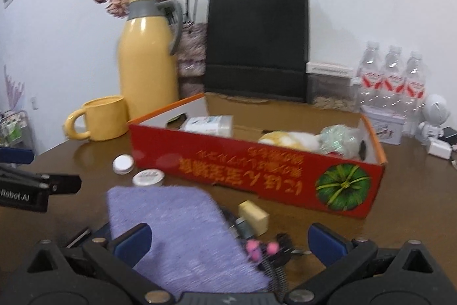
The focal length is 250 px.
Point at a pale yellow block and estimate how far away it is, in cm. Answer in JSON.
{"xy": [257, 217], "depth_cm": 22.0}
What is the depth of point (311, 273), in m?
0.184
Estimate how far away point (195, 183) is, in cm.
30.8
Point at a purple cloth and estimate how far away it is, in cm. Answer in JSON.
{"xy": [194, 254], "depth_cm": 16.8}
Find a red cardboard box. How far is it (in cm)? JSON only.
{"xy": [336, 184], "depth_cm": 23.6}
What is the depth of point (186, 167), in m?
0.305
